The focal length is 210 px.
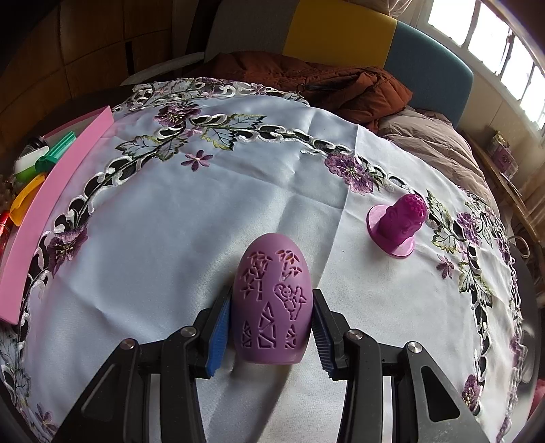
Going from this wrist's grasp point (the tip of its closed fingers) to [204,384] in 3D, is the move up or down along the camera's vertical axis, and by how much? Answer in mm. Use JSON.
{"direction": "down", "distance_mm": 42}

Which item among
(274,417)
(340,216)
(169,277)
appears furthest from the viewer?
(340,216)

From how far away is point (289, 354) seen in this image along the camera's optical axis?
0.091 m

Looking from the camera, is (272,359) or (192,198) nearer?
(272,359)

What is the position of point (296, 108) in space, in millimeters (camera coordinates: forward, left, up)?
(265, -38, 191)

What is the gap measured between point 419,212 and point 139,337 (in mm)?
212

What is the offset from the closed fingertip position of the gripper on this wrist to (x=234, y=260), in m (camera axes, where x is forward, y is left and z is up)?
(0.003, 0.024, 0.023)

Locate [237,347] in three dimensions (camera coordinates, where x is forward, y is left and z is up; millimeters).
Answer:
(95, 17, -55)

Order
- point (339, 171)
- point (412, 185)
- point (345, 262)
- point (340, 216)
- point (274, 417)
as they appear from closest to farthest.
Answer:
point (274, 417) < point (345, 262) < point (340, 216) < point (339, 171) < point (412, 185)

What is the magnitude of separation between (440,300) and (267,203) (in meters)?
0.181

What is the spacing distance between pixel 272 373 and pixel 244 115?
26.6cm

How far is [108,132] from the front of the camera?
0.639 ft

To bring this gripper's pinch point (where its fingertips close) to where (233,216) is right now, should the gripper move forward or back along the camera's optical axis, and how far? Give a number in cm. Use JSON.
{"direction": "forward", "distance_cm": 1.9}

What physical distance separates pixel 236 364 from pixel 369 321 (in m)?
0.091

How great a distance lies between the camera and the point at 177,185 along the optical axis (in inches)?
6.10

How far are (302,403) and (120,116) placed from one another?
40.4 cm

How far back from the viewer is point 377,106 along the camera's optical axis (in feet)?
1.291

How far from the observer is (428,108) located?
0.505 meters

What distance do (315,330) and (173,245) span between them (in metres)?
0.102

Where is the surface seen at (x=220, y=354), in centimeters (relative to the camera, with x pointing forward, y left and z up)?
(8.1, 2.2, -5.1)

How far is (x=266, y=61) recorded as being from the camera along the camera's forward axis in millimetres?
498

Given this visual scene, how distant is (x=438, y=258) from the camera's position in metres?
0.163

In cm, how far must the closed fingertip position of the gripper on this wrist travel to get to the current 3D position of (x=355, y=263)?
6.7

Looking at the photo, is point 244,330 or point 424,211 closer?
point 244,330

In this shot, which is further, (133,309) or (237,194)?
(237,194)

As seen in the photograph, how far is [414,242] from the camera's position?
0.169 m

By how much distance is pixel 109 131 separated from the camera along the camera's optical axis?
0.196m
